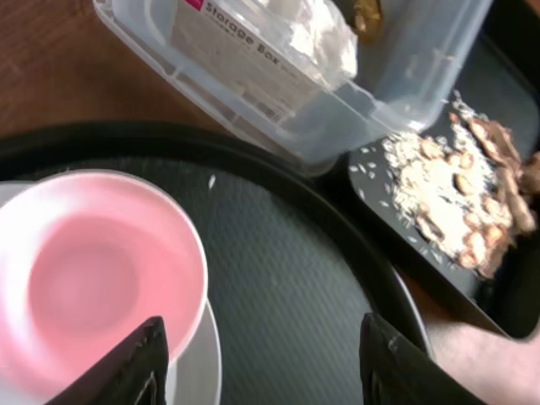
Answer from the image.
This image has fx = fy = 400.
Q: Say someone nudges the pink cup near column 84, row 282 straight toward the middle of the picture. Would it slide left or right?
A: Right.
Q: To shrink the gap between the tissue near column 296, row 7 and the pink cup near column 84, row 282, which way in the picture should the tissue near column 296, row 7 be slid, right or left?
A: Left.
